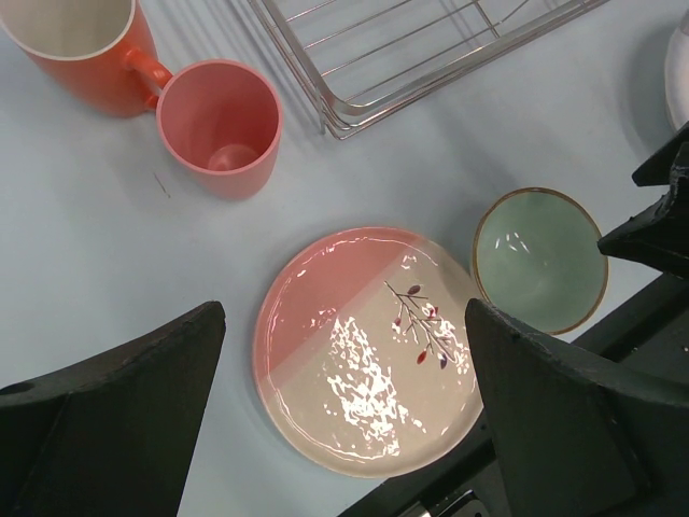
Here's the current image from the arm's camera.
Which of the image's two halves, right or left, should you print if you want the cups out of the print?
right
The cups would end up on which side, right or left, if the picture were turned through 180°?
right
